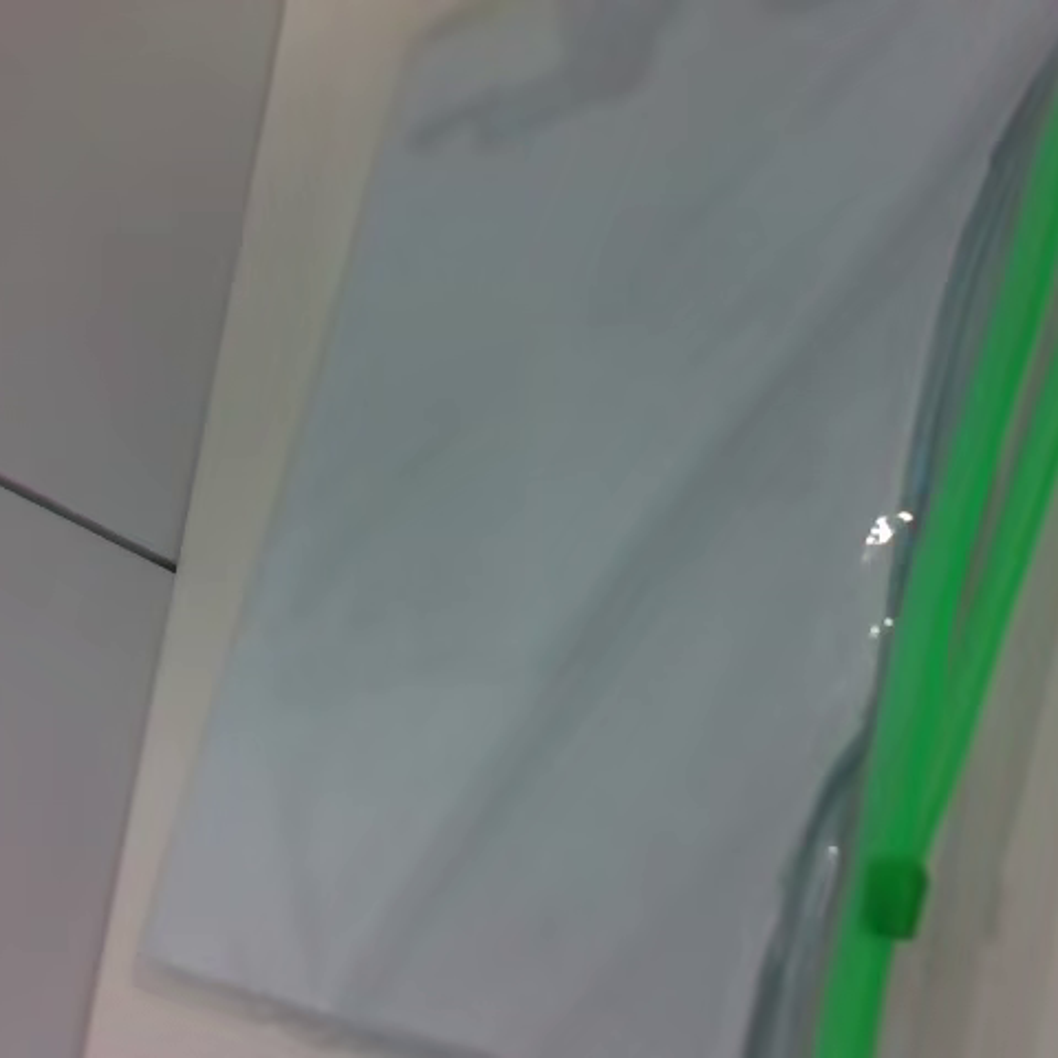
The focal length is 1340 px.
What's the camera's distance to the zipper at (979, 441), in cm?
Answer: Approx. 28.0 cm
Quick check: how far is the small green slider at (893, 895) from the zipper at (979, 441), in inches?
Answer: Approx. 3.7 in
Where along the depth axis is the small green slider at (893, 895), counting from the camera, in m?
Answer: Approx. 0.257 m
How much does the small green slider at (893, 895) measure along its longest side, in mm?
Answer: Approx. 15 mm
